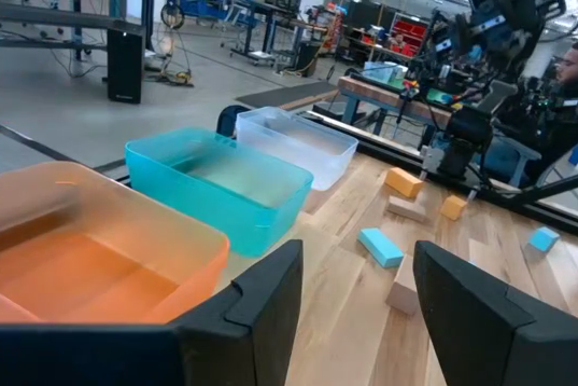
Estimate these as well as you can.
Question: In this wrist-cam shot, is the orange tray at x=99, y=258 on the left or the right side of the fingers?
Answer: Looks like left.

Question: Is the teal block at x=381, y=248 right of the gripper or left of it?
Answer: Hmm, right.

Question: Along the approach direction, how far must the gripper still advance to reach the orange tray? (Unit: inches) Roughly is fine.
Answer: It's 7in.

Question: fingertips to the teal block at x=381, y=248, forward component along the gripper's axis only? (Unit: inches) Roughly is fine.
Answer: Looks like 11in.

